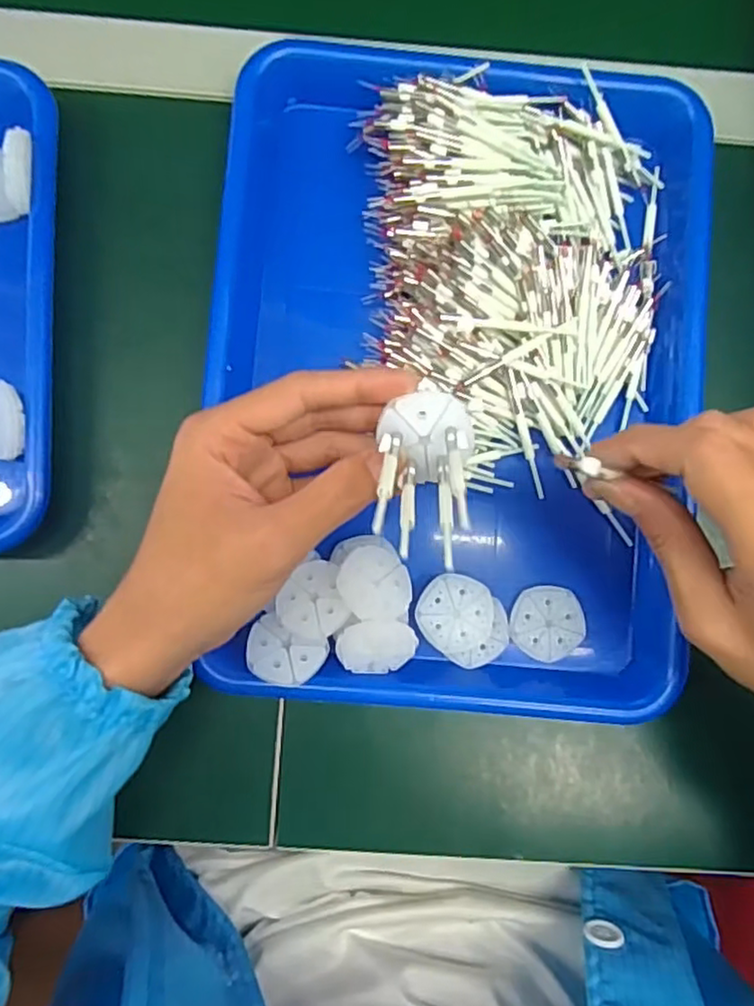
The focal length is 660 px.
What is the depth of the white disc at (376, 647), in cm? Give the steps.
Opposite edges: (334, 646), (416, 648)
Real span ≈ 4.0 cm
Span in pixels = √((416 - 334)² + (648 - 646)²) = 82 px
Distance = focal length × real span / span in pixels = 660 × 4.0 / 82 = 32.2 cm
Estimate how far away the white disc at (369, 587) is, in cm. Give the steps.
Opposite edges: (375, 543), (375, 620)
Real span ≈ 3.7 cm
Span in pixels = 620 - 543 = 77 px
Distance = focal length × real span / span in pixels = 660 × 3.7 / 77 = 31.7 cm
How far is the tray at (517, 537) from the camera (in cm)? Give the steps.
Opposite edges: (457, 55), (457, 709)
Real span ≈ 33.1 cm
Span in pixels = 709 - 55 = 654 px
Distance = focal length × real span / span in pixels = 660 × 33.1 / 654 = 33.4 cm
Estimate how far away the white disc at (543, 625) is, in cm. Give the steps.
Opposite edges: (547, 585), (547, 664)
Real span ≈ 4.1 cm
Span in pixels = 664 - 585 = 79 px
Distance = focal length × real span / span in pixels = 660 × 4.1 / 79 = 34.3 cm
